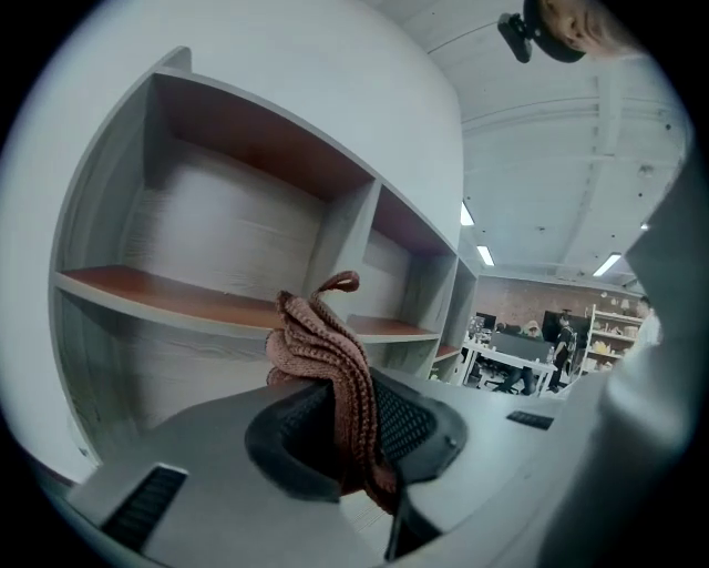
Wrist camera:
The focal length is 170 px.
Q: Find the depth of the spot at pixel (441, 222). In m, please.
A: 0.604 m.
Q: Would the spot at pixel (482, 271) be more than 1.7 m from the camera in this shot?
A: Yes.
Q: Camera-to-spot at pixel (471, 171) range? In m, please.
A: 1.612 m.
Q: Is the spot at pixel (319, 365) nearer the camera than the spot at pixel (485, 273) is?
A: Yes.
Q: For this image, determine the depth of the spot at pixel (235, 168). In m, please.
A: 0.202 m.
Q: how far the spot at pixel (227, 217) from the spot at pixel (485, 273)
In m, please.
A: 5.379 m.
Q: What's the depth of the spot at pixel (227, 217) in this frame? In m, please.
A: 0.212 m.
